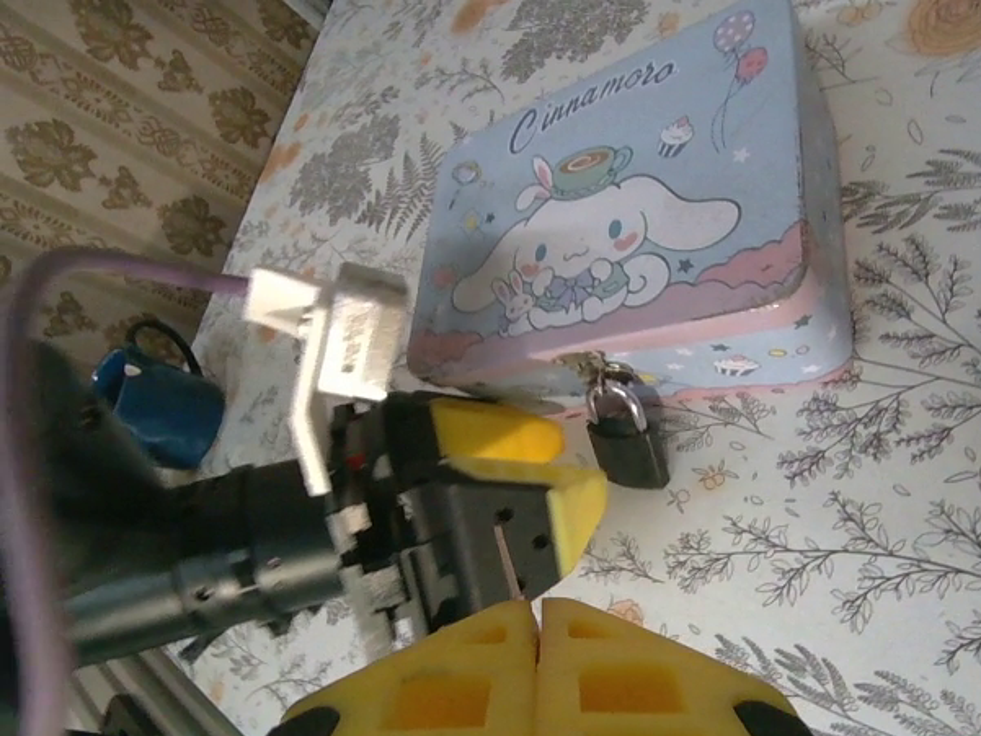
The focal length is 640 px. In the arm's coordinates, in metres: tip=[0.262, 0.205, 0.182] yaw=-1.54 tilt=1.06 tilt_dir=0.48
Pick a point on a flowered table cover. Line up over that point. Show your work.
Flowered table cover: pixel (839, 542)
Going straight down, the gripper lands at: (840, 670)
Gap right in the image ≈ 0.009 m
Gap up in the image ≈ 0.042 m
Image right, in the arm's axes = (cos(yaw), sin(yaw)) = (cos(-1.54), sin(-1.54)) = (0.031, -1.000)
Image up, in the arm's axes = (-sin(yaw), cos(yaw)) = (1.000, 0.031)
Move = gap right × image right + gap up × image up = 0.009 × (0.031, -1.000) + 0.042 × (1.000, 0.031) = (0.042, -0.008) m
New position = tip + move = (0.262, 0.205) + (0.042, -0.008) = (0.304, 0.197) m
Length of the move = √(0.042² + (-0.008)²) = 0.043 m
Already lined up (within 0.02 m)? 0.043 ≥ 0.02, so no
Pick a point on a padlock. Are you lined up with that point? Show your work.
Padlock: pixel (629, 449)
Going straight down, the gripper lands at: (840, 670)
Gap right in the image ≈ -0.056 m
Gap up in the image ≈ 0.086 m
Image right, in the arm's axes = (cos(yaw), sin(yaw)) = (cos(-1.54), sin(-1.54)) = (0.031, -1.000)
Image up, in the arm's axes = (-sin(yaw), cos(yaw)) = (1.000, 0.031)
Move = gap right × image right + gap up × image up = -0.056 × (0.031, -1.000) + 0.086 × (1.000, 0.031) = (0.084, 0.059) m
New position = tip + move = (0.262, 0.205) + (0.084, 0.059) = (0.346, 0.264) m
Length of the move = √(0.084² + 0.059²) = 0.103 m
Lined up (within 0.02 m)? 0.103 ≥ 0.02, so no
